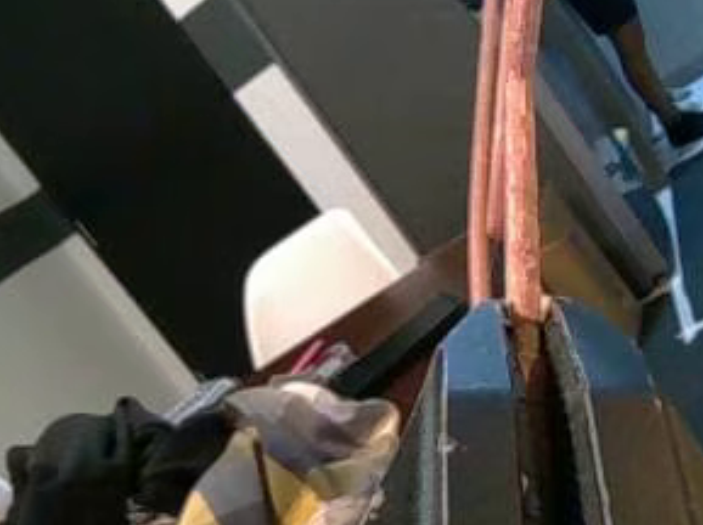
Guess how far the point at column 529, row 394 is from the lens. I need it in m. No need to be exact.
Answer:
0.10 meters.
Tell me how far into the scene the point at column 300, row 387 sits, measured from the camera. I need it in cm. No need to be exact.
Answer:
61 centimeters.
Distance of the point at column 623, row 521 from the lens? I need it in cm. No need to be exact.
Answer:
7 centimeters.
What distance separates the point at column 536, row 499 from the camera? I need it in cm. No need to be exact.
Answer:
8 centimeters.
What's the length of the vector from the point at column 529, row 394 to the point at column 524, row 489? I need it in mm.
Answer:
21 millimeters.
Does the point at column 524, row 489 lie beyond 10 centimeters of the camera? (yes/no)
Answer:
No.
